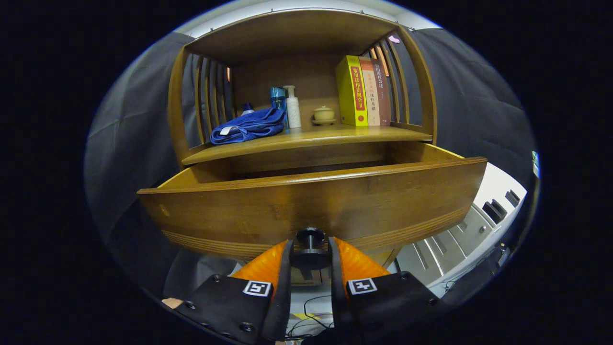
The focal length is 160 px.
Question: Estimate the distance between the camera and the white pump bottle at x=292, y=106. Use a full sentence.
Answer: From the lens, the white pump bottle at x=292, y=106 is about 48 cm away.

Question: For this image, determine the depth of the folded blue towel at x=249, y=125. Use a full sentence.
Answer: From the viewpoint of this photo, the folded blue towel at x=249, y=125 is 32 cm away.

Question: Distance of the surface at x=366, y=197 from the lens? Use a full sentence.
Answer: As far as I can tell, the surface at x=366, y=197 is 13 cm from the camera.

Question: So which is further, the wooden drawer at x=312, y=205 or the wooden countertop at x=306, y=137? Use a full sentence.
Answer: As for the wooden drawer at x=312, y=205 and the wooden countertop at x=306, y=137, the farther away is the wooden countertop.

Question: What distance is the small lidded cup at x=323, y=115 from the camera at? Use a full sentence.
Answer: Measured from the camera, the small lidded cup at x=323, y=115 is 47 cm away.

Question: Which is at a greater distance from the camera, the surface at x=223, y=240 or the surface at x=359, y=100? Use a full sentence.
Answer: Between the surface at x=223, y=240 and the surface at x=359, y=100, the more distant from the lens is the surface at x=359, y=100.

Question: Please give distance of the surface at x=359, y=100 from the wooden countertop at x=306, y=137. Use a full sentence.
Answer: As the crow flies, the surface at x=359, y=100 to the wooden countertop at x=306, y=137 is 25 cm.

